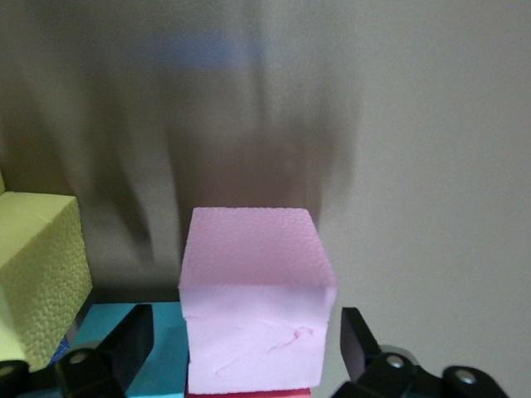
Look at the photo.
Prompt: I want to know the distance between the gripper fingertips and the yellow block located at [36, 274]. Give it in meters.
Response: 0.096 m

